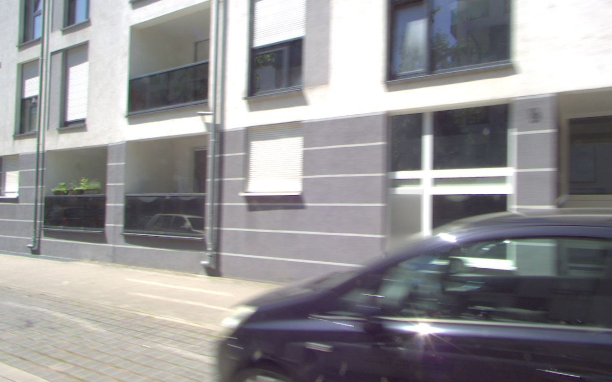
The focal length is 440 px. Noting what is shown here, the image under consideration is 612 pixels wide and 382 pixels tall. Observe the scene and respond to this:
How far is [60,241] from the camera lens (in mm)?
12732

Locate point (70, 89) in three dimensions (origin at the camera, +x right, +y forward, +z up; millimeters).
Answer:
(-6874, 13141, 2849)

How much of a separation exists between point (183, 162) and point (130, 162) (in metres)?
1.44

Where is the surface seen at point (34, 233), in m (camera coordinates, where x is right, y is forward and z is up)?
(-8.22, 13.58, -1.25)

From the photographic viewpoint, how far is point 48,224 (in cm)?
1325

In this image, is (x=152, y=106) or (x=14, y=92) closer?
(x=152, y=106)

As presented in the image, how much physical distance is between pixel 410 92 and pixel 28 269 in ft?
29.3

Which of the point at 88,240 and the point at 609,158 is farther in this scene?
the point at 88,240

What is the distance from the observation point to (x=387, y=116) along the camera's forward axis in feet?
24.4

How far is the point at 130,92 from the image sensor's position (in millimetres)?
11435

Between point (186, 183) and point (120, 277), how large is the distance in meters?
3.68

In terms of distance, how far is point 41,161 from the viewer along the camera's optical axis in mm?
13515

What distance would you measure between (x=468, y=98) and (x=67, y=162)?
40.1ft

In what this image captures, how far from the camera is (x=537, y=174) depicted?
6050mm

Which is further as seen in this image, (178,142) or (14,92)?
(14,92)

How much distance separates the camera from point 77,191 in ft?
40.4

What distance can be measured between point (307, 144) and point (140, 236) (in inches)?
204

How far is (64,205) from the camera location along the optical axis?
42.1 feet

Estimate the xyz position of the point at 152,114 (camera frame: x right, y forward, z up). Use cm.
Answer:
(-369, 1074, 178)

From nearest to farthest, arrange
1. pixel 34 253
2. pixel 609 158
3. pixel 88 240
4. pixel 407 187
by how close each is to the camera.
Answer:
pixel 407 187 → pixel 609 158 → pixel 88 240 → pixel 34 253

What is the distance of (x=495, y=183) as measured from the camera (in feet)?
21.3

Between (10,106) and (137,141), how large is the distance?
21.1 ft

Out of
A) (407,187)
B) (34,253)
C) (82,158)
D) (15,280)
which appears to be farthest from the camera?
(82,158)
